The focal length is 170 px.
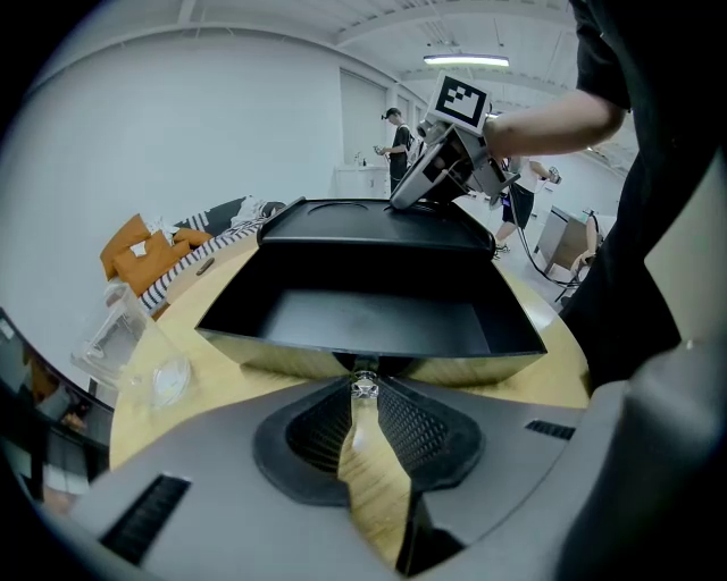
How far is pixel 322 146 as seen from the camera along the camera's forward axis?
2.012m

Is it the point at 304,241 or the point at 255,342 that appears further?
the point at 304,241

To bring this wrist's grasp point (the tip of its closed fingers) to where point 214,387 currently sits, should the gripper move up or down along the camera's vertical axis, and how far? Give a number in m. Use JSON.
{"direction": "down", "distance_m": 0.033}

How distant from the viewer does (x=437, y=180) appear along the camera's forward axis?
0.187 meters

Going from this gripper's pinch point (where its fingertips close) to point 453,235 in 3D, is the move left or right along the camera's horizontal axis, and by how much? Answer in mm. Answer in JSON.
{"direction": "right", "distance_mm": 93}

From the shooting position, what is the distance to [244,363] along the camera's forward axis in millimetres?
132

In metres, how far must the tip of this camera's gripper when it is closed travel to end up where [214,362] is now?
0.159

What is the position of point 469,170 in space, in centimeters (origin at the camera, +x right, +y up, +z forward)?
(14.4, 16.5, 17.9)

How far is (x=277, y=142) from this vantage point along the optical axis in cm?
154.8

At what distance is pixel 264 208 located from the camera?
4.882ft

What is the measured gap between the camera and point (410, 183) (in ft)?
0.646

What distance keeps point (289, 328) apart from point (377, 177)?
3119 mm

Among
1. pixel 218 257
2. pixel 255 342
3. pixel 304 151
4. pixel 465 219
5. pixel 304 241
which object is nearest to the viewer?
pixel 255 342

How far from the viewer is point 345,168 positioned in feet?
7.476

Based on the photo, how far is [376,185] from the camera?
8.609 ft

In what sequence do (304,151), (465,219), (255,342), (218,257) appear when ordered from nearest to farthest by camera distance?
(255,342) → (465,219) → (218,257) → (304,151)

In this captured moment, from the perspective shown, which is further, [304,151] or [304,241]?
[304,151]

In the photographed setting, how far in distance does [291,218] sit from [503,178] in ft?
0.952

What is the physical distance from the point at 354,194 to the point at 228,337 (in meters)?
2.858

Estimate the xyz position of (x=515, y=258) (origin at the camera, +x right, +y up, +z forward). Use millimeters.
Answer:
(2161, 503, 1937)

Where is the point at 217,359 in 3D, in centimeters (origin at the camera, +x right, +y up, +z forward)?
(-14.6, -6.6, 13.8)

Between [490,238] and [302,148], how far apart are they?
2.684 m

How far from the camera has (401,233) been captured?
0.171 metres

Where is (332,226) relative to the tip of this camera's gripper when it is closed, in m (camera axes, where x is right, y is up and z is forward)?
(-0.041, 0.128, 0.072)

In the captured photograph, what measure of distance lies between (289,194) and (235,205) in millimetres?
748

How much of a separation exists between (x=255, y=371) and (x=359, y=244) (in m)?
0.152

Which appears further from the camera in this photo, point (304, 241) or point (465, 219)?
point (465, 219)
